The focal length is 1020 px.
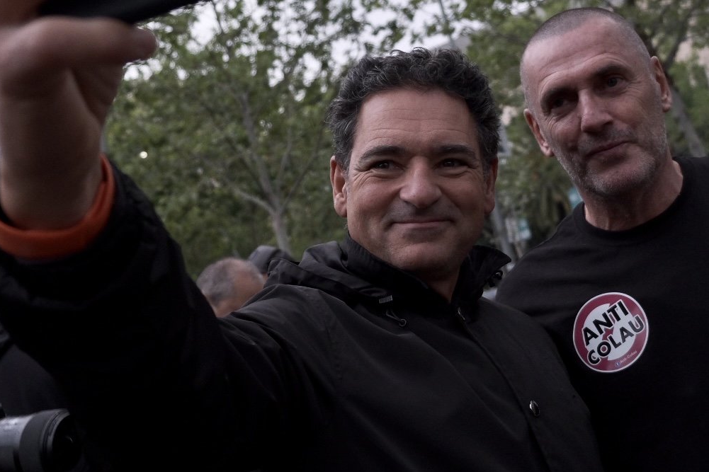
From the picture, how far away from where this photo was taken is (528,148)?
27.1 meters

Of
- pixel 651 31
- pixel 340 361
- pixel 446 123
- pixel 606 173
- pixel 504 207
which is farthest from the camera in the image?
pixel 504 207

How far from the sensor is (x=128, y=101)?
1692 centimetres

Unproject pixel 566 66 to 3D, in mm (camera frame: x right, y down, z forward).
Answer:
(572, -456, 2709)

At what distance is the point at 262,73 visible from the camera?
1719 cm

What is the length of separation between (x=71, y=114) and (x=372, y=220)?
1.24 meters

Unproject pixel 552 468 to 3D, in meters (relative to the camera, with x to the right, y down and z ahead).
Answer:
(0.38, 0.44, 1.94)

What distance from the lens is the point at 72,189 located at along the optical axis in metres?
1.03

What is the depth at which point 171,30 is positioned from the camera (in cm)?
1465

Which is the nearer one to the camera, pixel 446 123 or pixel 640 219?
pixel 446 123

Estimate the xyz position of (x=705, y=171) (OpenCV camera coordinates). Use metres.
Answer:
(0.95, -0.17, 2.71)

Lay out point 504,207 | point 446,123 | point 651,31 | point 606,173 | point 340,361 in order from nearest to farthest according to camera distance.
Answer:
point 340,361, point 446,123, point 606,173, point 651,31, point 504,207

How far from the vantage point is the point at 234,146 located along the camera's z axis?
736 inches

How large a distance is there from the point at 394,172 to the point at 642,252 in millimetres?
799

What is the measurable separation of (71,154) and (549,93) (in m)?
1.95

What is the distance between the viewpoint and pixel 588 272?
266 cm

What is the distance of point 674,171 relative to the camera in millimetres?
2714

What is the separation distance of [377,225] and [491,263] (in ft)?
1.21

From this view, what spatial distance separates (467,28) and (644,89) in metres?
14.5

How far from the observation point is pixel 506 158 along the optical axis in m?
25.4

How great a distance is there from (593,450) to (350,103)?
93 cm

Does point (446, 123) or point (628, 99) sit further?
point (628, 99)

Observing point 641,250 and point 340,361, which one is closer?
point 340,361
